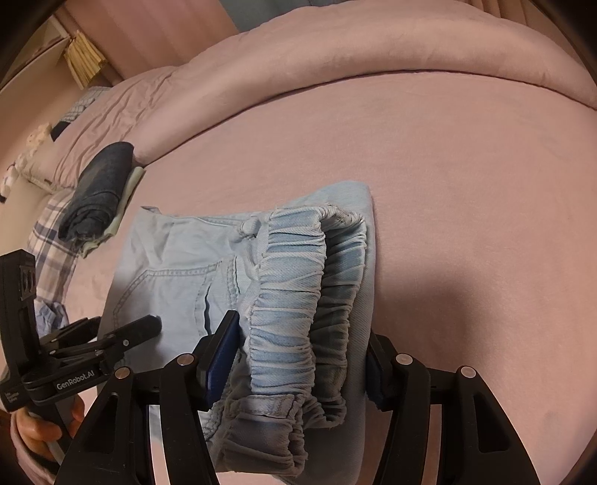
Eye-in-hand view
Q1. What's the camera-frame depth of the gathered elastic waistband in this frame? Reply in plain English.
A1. The depth of the gathered elastic waistband is 88 mm.

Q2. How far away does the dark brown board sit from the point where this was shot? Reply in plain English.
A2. I can't find the dark brown board in this picture.

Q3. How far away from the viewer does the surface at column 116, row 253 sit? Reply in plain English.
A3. From the lens, the surface at column 116, row 253 is about 281 mm away.

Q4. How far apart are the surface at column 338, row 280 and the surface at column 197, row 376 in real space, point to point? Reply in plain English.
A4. The surface at column 338, row 280 and the surface at column 197, row 376 sit about 73 mm from each other.

